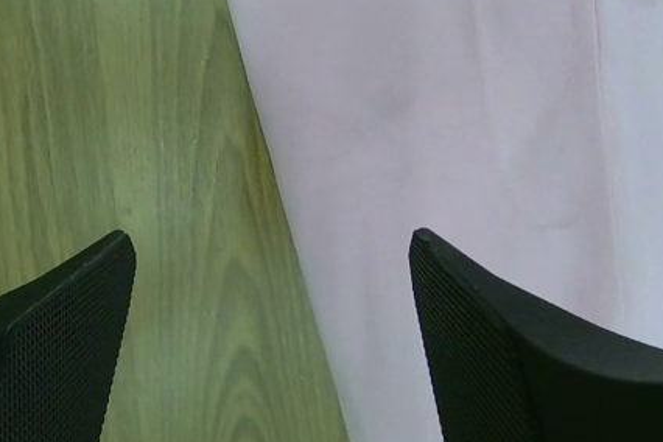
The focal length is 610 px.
how far away is the pink cloth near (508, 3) from the camera in this shot
Answer in cm.
about 20 centimetres
How much lateral travel brings the tool tip in line with the pink cloth? Answer in cm.
8 centimetres to the right
